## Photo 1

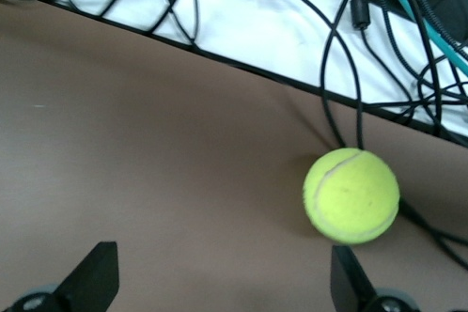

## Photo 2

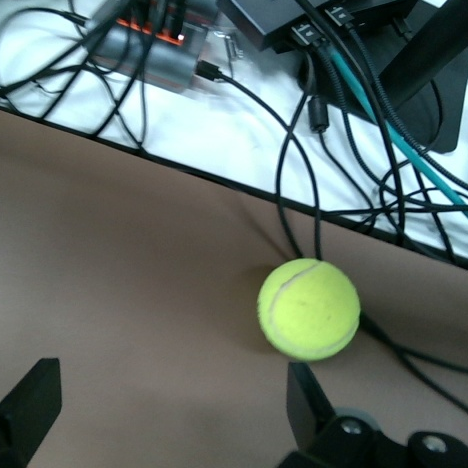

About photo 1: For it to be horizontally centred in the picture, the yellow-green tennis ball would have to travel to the left.
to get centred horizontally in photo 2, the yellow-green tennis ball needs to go left.
